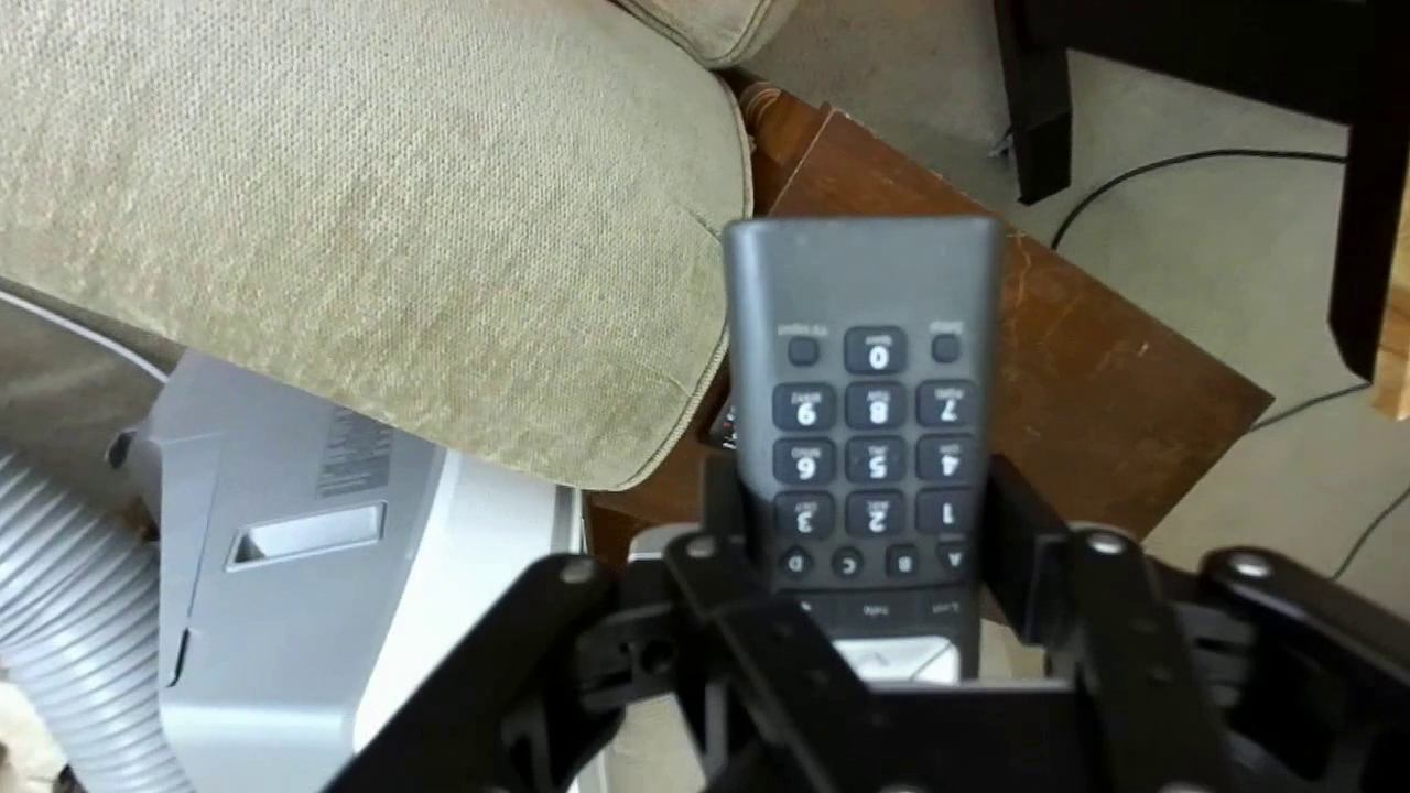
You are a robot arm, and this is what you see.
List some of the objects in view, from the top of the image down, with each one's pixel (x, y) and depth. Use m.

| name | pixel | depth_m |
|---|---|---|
| black wooden furniture | [1346, 62] | 0.638 |
| beige sofa | [489, 229] | 0.450 |
| brown wooden side table | [1113, 414] | 0.842 |
| gray exhaust hose | [79, 589] | 0.570 |

